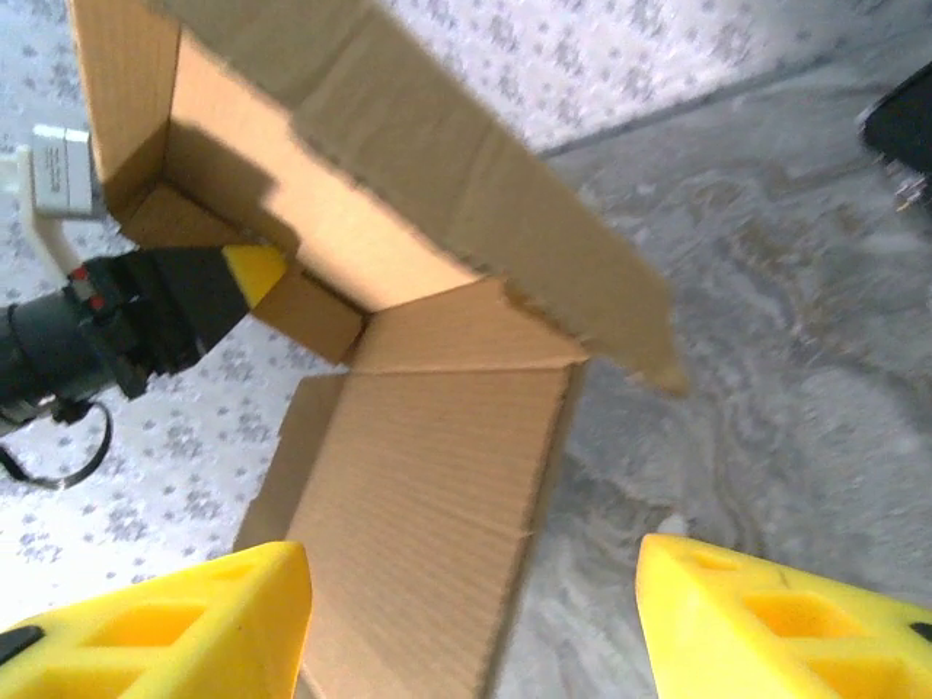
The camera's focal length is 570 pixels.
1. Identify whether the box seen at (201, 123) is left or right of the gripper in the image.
left
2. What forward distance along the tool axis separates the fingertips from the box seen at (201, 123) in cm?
18.6
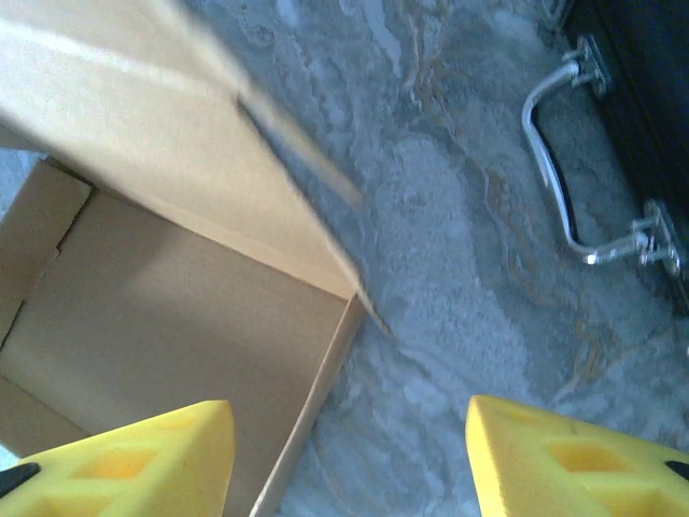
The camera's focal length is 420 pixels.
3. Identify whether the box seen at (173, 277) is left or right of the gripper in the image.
left
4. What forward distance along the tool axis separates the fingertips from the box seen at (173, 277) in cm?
16.5
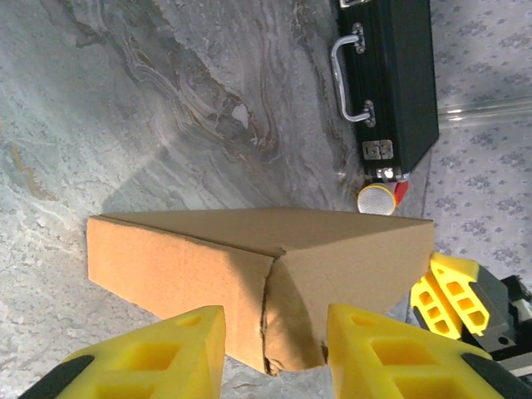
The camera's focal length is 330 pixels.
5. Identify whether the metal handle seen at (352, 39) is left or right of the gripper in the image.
right
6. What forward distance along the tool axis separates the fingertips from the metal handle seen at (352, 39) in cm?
37.2
